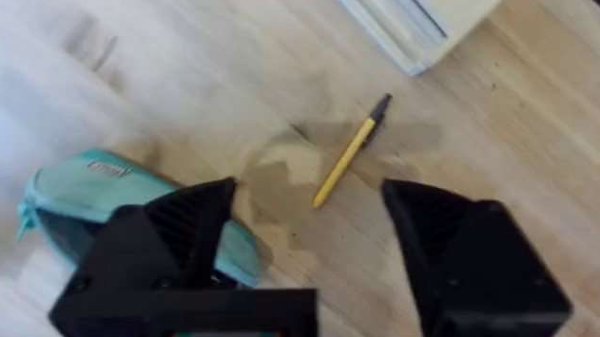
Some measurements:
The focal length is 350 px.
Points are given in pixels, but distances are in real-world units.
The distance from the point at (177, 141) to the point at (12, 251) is 9in.
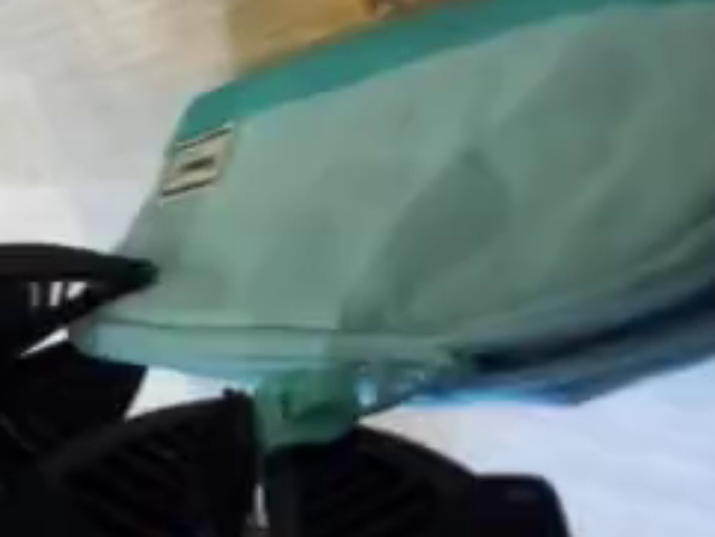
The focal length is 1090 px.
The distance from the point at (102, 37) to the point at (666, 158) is 11in.
